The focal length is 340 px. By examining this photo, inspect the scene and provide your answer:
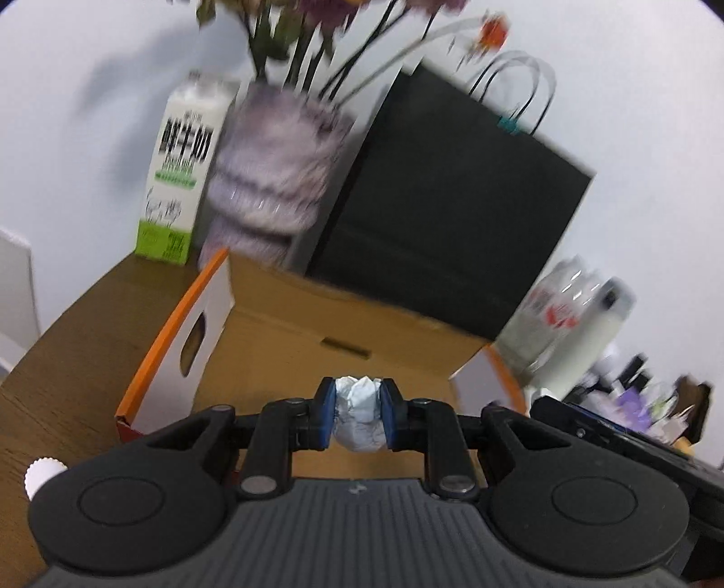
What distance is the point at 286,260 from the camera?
1.385 ft

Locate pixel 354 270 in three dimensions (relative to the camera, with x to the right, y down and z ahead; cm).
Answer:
(-0.4, -3.7, 38.2)

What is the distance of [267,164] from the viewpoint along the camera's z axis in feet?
0.999

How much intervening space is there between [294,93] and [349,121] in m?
0.072

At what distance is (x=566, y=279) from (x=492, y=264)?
0.218 metres

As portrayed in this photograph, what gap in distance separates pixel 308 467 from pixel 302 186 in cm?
26.6

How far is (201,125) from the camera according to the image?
304 millimetres

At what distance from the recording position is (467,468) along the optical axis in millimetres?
65

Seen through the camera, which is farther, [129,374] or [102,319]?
[102,319]

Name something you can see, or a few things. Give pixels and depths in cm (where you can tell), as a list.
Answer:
- open cardboard box (344, 317): 37.4 cm
- crumpled paper wad (357, 414)

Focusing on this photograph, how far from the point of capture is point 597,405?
0.435 m

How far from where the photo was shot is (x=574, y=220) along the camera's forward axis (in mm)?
474

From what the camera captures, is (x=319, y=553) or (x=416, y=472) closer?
(x=319, y=553)

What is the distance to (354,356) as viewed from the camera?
0.390 meters

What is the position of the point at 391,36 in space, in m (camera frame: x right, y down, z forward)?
(0.043, -0.348, 0.339)

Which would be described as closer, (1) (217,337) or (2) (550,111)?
(1) (217,337)

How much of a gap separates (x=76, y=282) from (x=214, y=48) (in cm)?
50.0

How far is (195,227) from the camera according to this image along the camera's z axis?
1.256 feet
